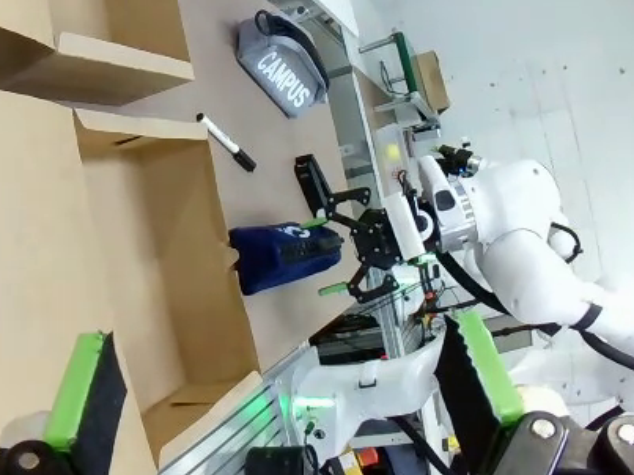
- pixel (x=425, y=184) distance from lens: 68.8 cm
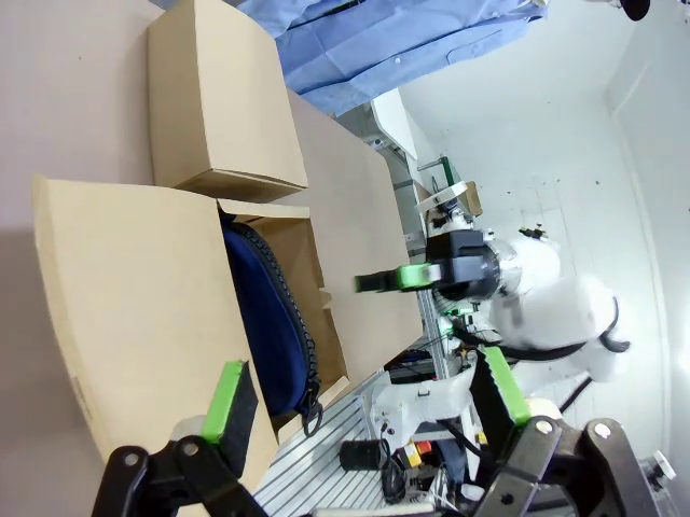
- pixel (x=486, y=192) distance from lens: 343.9 cm
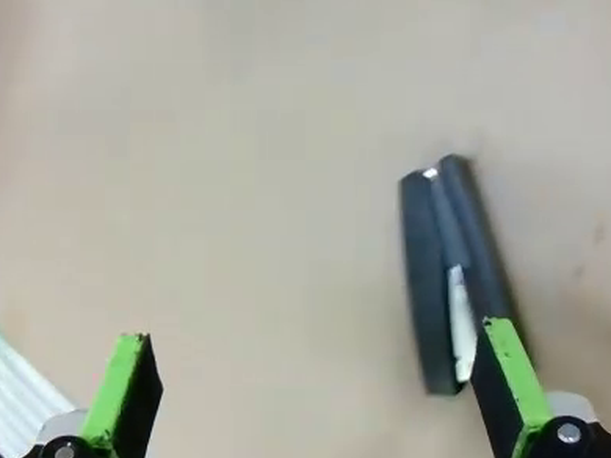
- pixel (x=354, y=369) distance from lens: 32.5 cm
